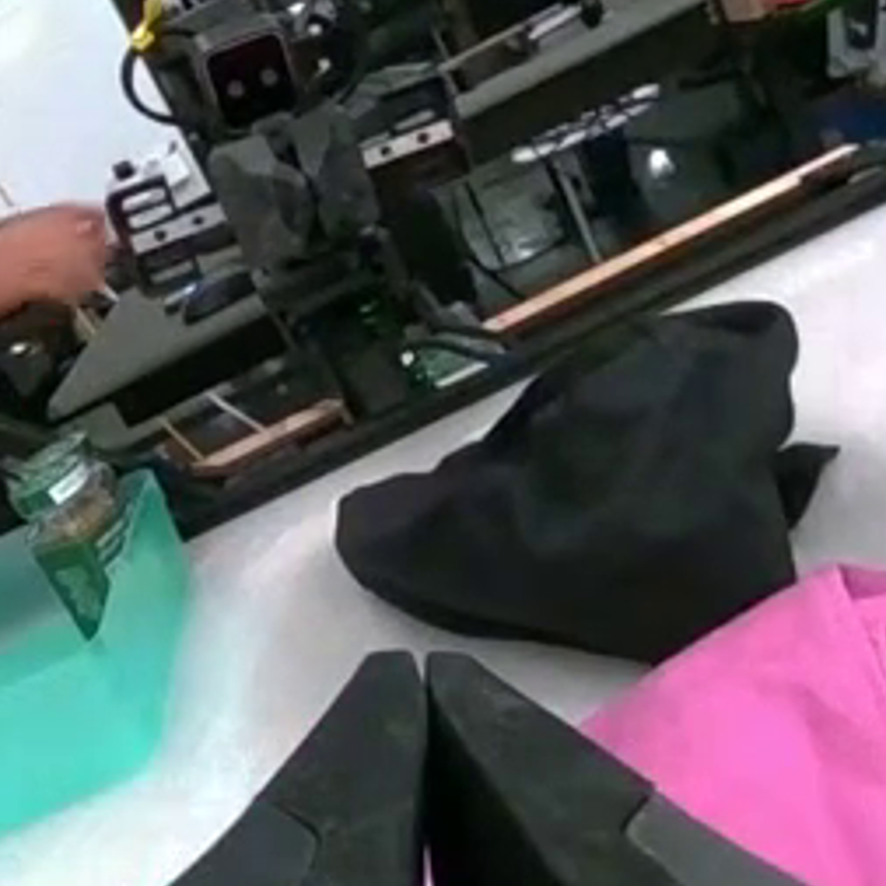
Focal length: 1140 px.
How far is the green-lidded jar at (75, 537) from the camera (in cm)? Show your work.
Actual span ~ 5.4 cm
Endpoints: (36, 557), (124, 514)
Apparent span = sqrt((124 - 36)**2 + (557 - 514)**2) = 98 px
Distance = focal length * actual span / apparent span = 1140 * 5.4 / 98 = 62.8 cm
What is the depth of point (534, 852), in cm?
6.8
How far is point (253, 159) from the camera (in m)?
0.54
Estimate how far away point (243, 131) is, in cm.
59.0
